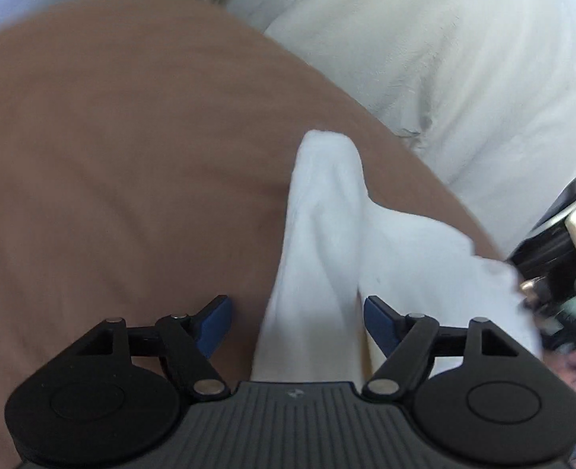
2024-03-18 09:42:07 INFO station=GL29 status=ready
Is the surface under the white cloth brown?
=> Yes, it is brown.
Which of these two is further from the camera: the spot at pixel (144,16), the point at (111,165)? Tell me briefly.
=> I think the spot at pixel (144,16).
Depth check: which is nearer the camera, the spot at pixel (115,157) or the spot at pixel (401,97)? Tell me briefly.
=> The spot at pixel (115,157) is closer.
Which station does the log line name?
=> GL29
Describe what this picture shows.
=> A black gripper reaches toward a draped white cloth on a plain brown surface, with blurry pale and dark shapes in the background.
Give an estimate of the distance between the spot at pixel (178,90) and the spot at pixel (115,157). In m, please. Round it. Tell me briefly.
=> roughly 0.09 m
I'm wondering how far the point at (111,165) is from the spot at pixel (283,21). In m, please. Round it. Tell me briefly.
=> Somewhere around 0.59 m.
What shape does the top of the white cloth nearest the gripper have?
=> It rises to a narrow, rounded peak.
